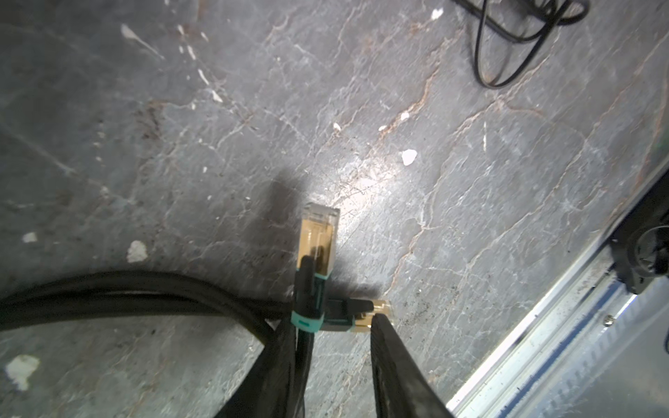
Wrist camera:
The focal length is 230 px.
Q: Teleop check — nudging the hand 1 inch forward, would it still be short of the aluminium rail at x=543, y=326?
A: Yes
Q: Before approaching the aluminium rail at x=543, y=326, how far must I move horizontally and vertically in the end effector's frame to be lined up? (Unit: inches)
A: Right 6.3 inches / down 2.9 inches
